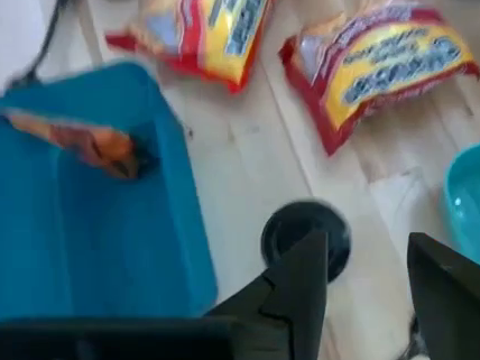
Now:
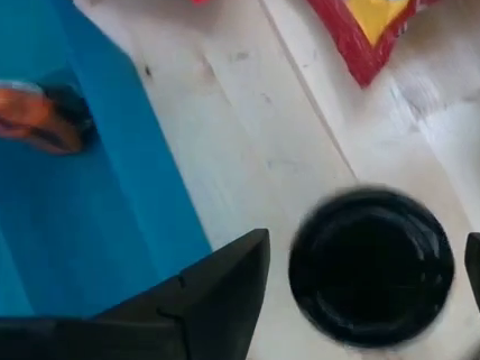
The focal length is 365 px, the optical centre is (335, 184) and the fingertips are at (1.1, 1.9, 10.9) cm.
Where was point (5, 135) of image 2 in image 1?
[96, 163]
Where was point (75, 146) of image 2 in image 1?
[134, 175]
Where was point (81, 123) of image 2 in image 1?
[140, 161]
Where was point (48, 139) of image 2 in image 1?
[120, 169]
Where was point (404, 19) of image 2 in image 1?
[357, 116]
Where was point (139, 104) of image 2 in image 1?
[183, 153]
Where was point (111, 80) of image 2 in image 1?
[171, 134]
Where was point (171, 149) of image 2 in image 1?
[196, 185]
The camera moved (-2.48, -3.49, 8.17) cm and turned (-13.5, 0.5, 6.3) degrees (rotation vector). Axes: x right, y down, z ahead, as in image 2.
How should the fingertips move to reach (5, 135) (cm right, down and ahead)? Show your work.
In image 1: (96, 163)
Lens distortion: small
With the camera's turn undone = (96, 163) rotated by (13.5, -0.5, -6.3) degrees = (77, 102)
Shift in x = 77 - 5 = 72 px
Pixels from centre = 77 - 335 = -258 px
Depth = (focal length * move right - pixels from centre * move ahead) / shift = (365 * (-2.48) - (-258) * 8.17) / 72 = (-905.2 - (-2107.86)) / 72 = 1202.66 / 72 = 16.7 cm
Right of the camera ~ -15.3 cm
Down from the camera ~ -2.3 cm
Offset = (right, down, depth) - fingertips = (-15.3, -2.3, 16.7) - (1.1, 1.9, 10.9) = (-16.4, -4.2, 5.8) cm
Would the fingertips close on that exact spot? no
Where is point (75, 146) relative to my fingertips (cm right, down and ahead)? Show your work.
In image 1: (134, 175)
Lens distortion: small
With the camera's turn undone = (134, 175) rotated by (13.5, -0.5, -6.3) degrees = (120, 110)
Shift in x = 120 - 75 = 45 px
Pixels from centre = 120 - 335 = -215 px
Depth = (focal length * move right - pixels from centre * move ahead) / shift = (365 * (-2.48) - (-215) * 8.17) / 45 = (-905.2 - (-1756.55)) / 45 = 851.35 / 45 = 18.9 cm
Right of the camera ~ -13.6 cm
Down from the camera ~ -2.0 cm
Offset = (right, down, depth) - fingertips = (-13.6, -2.0, 18.9) - (1.1, 1.9, 10.9) = (-14.7, -3.9, 8.0) cm
Would the fingertips close on that exact spot? no
